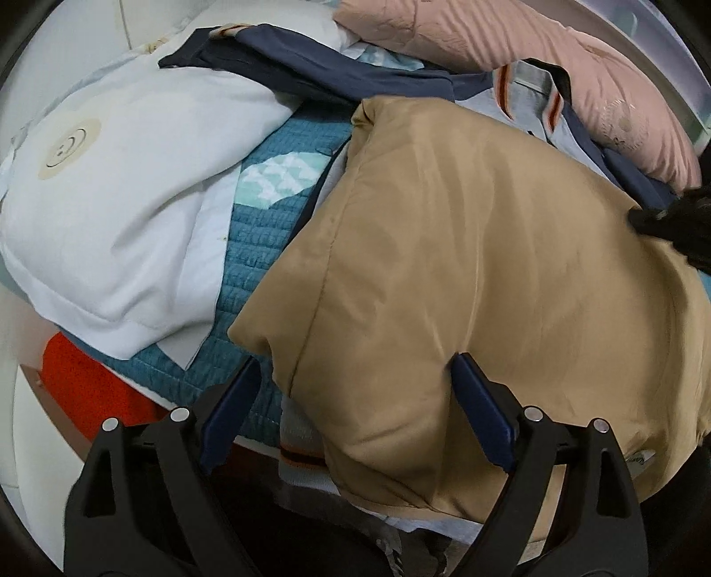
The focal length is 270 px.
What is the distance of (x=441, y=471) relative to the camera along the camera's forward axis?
0.089 metres

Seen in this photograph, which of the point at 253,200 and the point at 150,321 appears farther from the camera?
the point at 253,200

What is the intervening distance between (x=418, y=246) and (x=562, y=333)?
0.085 m

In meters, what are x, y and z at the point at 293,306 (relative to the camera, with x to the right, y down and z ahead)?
(-0.023, 0.008, 0.100)

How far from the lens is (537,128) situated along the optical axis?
0.944 ft

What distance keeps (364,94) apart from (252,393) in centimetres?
28.5

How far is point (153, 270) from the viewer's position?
0.486ft

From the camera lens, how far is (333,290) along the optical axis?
0.325ft

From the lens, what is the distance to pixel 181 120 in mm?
170

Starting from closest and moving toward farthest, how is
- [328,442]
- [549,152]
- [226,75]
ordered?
[328,442], [549,152], [226,75]

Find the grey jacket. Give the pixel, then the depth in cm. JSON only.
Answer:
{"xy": [529, 111], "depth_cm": 29.9}

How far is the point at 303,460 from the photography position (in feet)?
0.374

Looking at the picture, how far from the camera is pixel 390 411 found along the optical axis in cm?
9.0

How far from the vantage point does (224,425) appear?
73 mm

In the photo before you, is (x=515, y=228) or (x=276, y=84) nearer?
(x=515, y=228)

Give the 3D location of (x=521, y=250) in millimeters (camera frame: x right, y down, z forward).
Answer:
(81, -18, 116)

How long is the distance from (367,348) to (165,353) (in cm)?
13.9

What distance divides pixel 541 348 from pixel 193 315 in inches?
7.77
